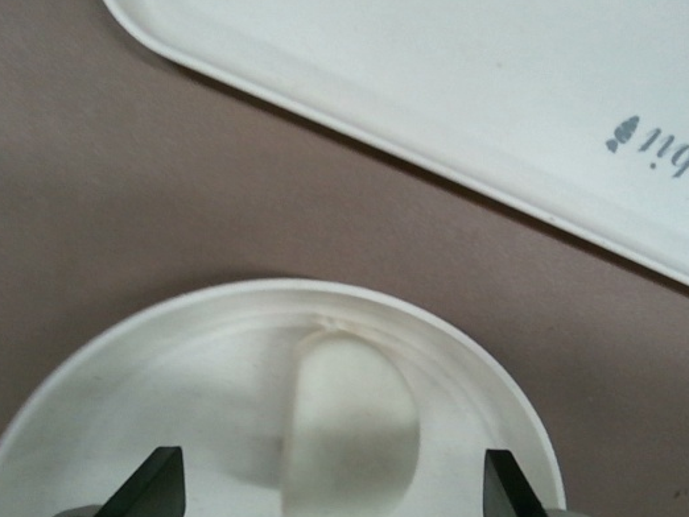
Operator: The spot at pixel (x=189, y=148) — depth in inches? Reply in plain English.
Robot: Seen from the camera, the spot at pixel (x=189, y=148) lies at a depth of 7.0 inches.
Operator: Is the pale bun at (x=342, y=420) less than 5 inches away from where the picture was taken? Write 1 for yes and 0 for no.
Robot: 0
Operator: how far away is the plate at (x=139, y=401) from the camera in this shot
Give it in inches. Reply in plain English.
Robot: As far as I can tell, the plate at (x=139, y=401) is 6.9 inches from the camera.
